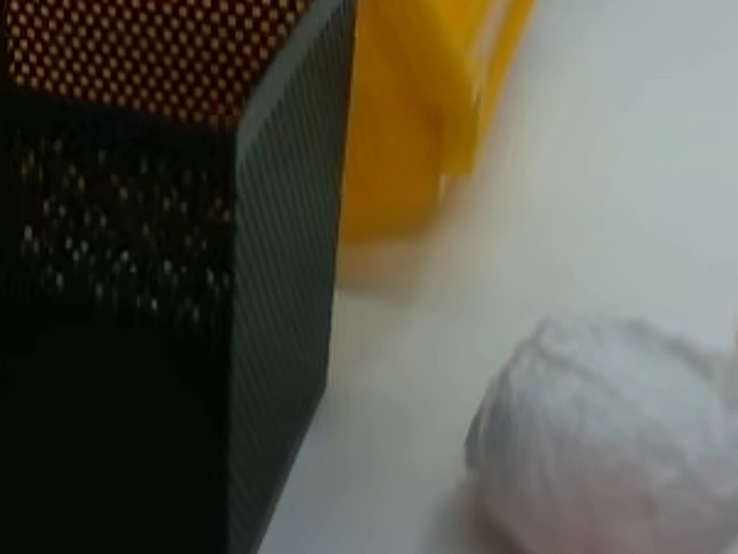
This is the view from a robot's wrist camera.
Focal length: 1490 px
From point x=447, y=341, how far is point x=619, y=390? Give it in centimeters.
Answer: I'd say 7.6 cm.
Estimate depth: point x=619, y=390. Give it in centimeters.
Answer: Around 26.8 cm.
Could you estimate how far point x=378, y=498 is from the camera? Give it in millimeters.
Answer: Looks like 300 mm.
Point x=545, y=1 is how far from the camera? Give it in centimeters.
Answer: It's roughly 47.4 cm from the lens.
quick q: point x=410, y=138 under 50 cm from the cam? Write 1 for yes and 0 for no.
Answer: 1
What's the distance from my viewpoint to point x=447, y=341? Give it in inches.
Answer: 13.4 in from the camera.
